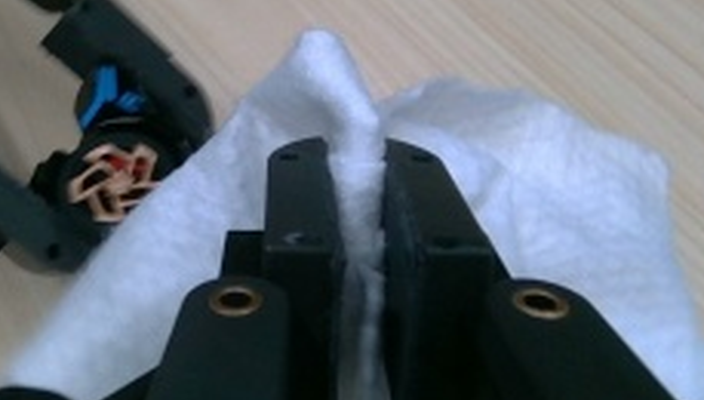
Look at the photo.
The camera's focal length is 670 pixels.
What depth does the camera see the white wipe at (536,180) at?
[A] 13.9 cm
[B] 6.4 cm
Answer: A
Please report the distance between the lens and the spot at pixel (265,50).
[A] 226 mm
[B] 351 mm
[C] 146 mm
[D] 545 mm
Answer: A
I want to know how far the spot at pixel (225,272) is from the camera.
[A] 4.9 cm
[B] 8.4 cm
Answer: B
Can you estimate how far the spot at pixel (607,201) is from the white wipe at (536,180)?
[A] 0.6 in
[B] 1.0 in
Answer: A
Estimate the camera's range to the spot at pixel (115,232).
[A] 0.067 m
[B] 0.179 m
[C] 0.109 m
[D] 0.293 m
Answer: C
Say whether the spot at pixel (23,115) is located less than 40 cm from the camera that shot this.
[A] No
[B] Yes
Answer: B
